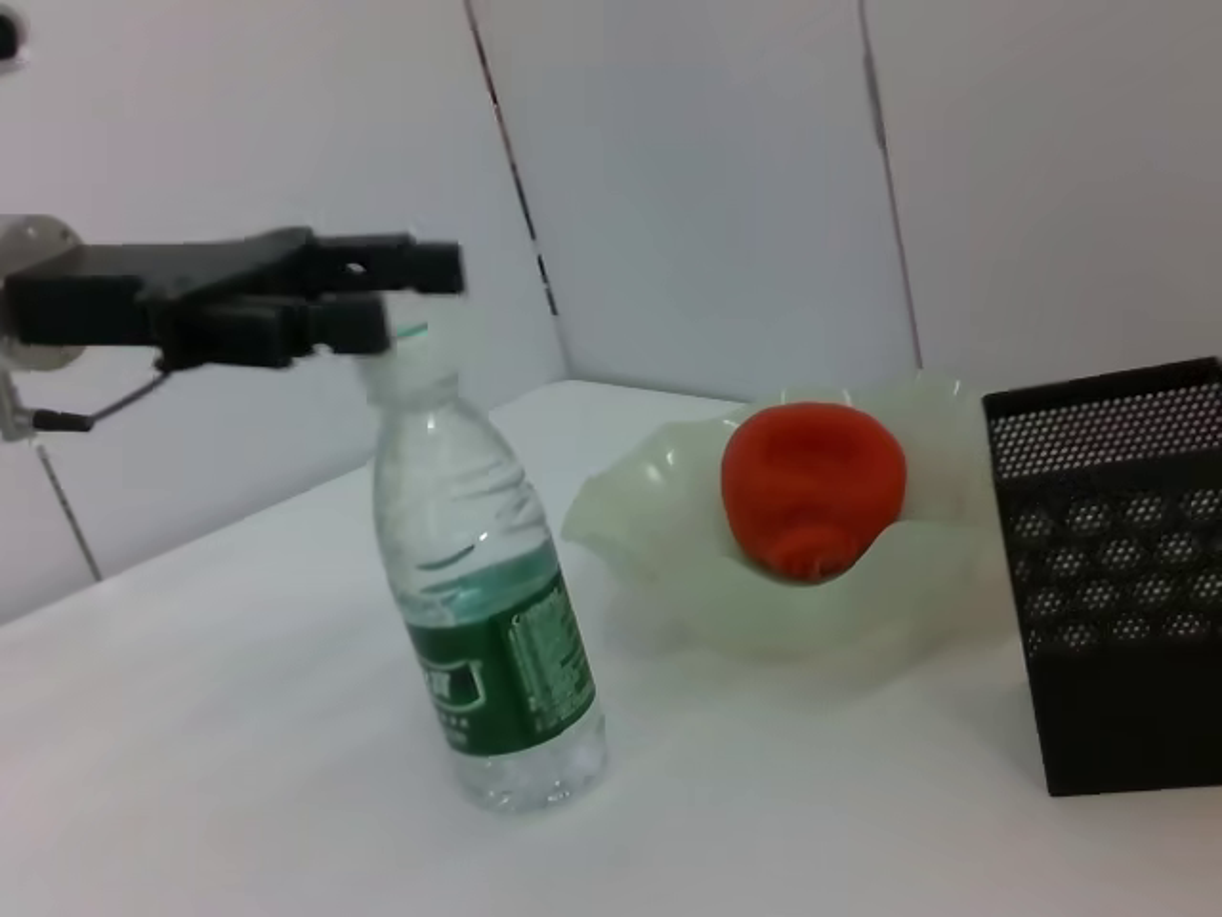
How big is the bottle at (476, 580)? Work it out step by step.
True size ≈ 18.7 cm
Endpoints: (388, 300), (547, 804)
Size in the image = √((547 - 388)² + (804 - 300)²) = 528 px
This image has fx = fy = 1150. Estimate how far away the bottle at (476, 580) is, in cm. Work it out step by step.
Distance from the camera = focal length × true size / size in the image = 1150 × 18.7 / 528 = 40.7 cm
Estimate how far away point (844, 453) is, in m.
0.524
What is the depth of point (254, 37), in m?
0.818
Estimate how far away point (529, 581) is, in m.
0.399
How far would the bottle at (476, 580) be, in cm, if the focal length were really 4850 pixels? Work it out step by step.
Distance from the camera = focal length × true size / size in the image = 4850 × 18.7 / 528 = 171.8 cm
